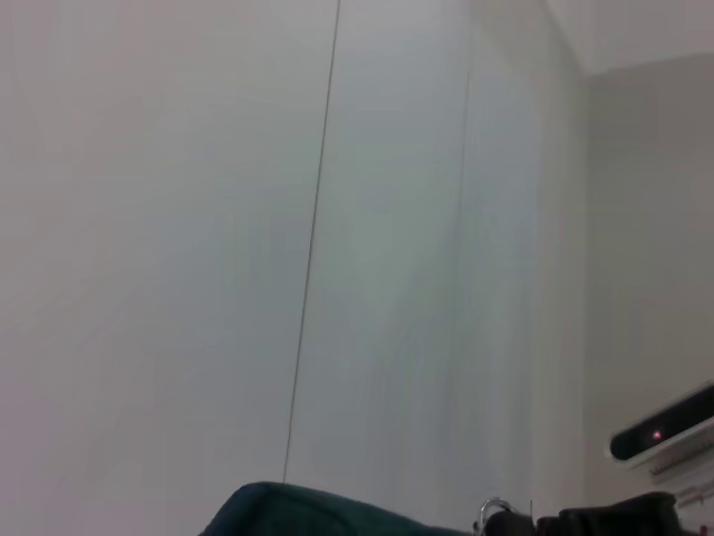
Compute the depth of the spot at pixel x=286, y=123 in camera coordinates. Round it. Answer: approximately 29 in
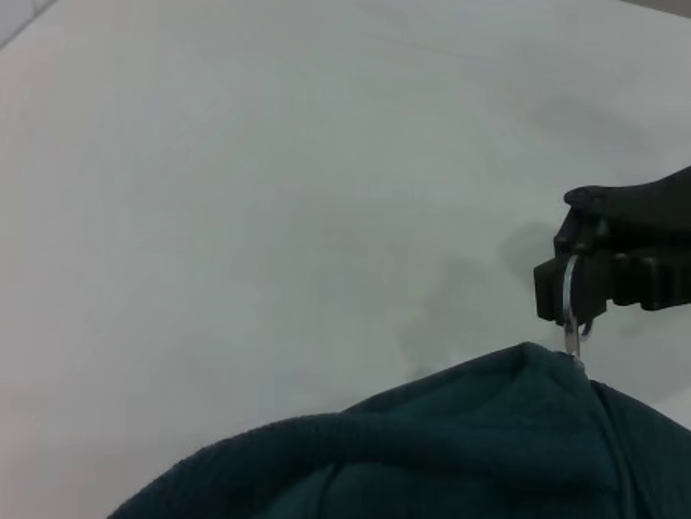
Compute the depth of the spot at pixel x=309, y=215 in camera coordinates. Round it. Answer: approximately 21 in
